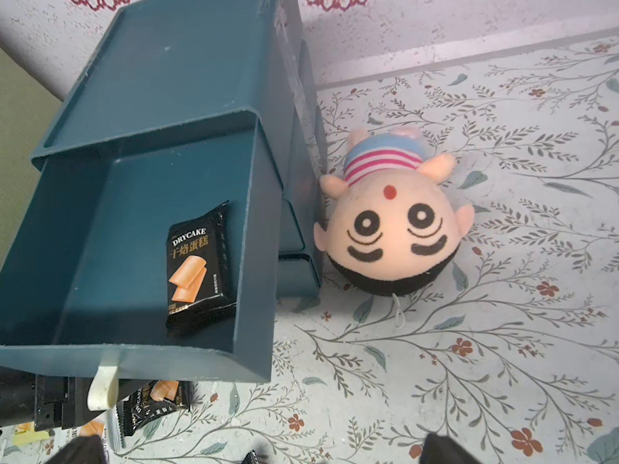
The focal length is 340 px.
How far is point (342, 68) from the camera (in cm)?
56.5
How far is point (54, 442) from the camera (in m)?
0.398
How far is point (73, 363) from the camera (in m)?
0.206
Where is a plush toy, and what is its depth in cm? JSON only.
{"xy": [390, 240], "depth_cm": 29.0}
